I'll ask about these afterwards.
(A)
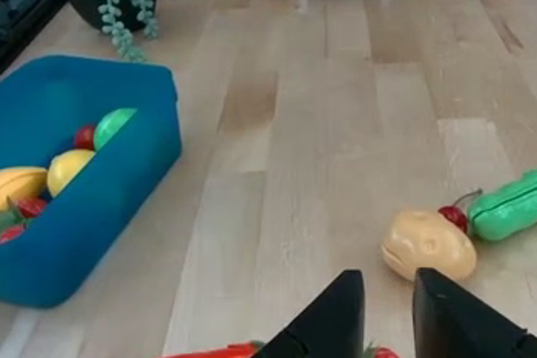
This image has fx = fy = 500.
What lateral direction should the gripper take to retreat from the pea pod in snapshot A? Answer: left
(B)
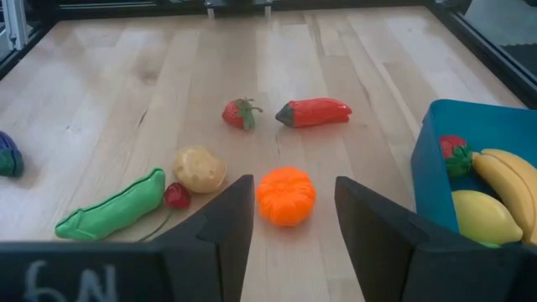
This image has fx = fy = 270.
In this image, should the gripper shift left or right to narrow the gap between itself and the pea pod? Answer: left
